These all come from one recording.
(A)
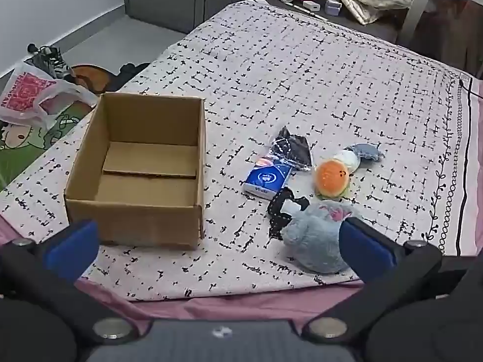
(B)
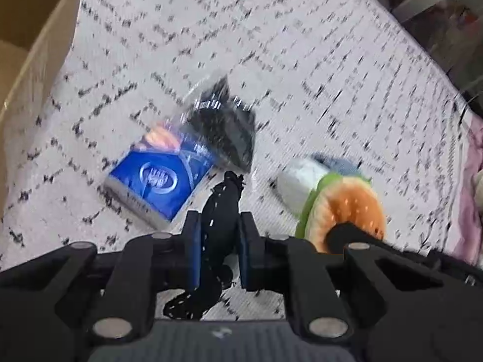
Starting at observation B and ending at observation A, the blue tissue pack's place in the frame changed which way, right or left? right
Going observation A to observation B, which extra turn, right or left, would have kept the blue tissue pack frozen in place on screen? left
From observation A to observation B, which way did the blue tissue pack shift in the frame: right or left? left
